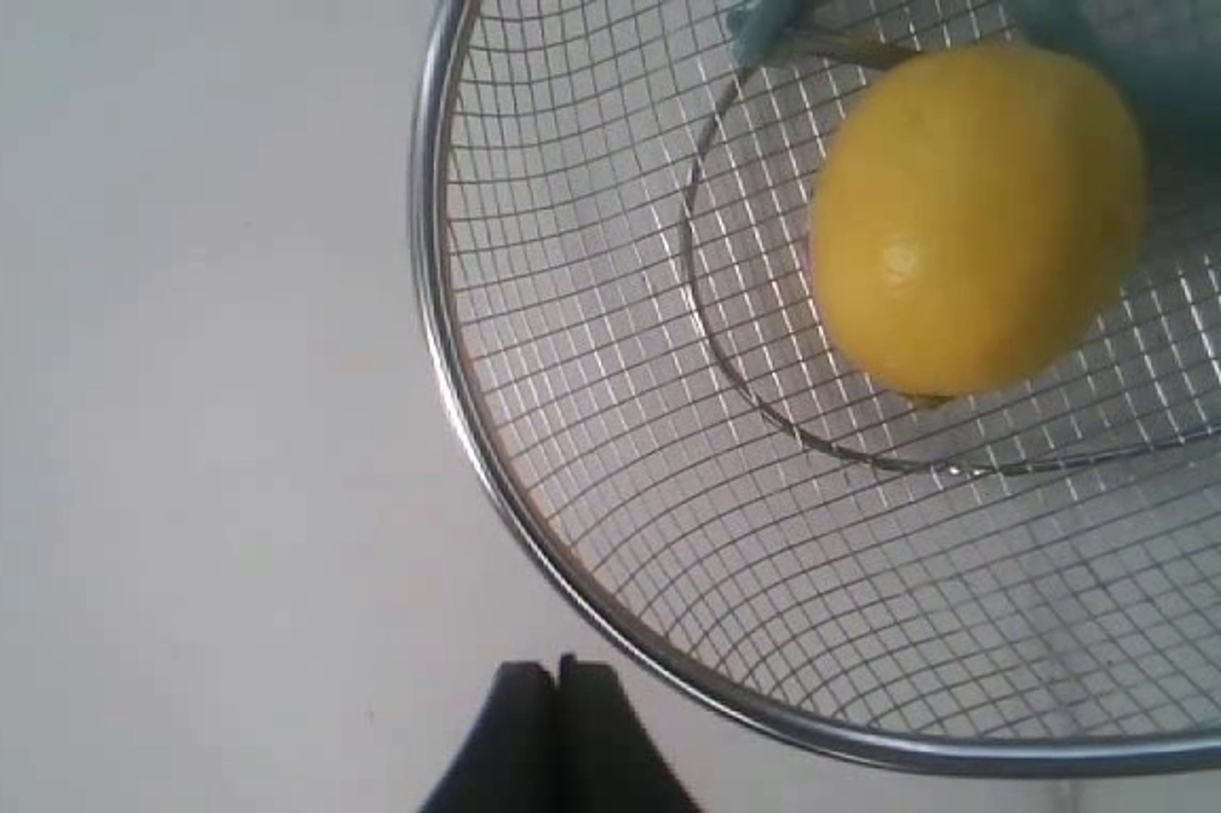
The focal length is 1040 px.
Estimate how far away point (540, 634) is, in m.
0.25
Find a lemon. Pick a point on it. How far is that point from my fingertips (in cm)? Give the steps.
Where the fingertips would meet: pixel (555, 738), depth ≈ 12.0 cm
Lemon: pixel (978, 206), depth ≈ 17.0 cm
Ahead = object depth − fingertip depth = 17.0 − 12.0 = 5.0 cm
Right of the fingertips ≈ 6.9 cm
Down from the fingertips ≈ -7.3 cm
Distance = √(ahead² + right² + down²) = √(5.0² + 6.9² + (-7.3)²) = 11.2 cm
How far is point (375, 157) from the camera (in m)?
0.24
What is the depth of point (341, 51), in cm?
23.8
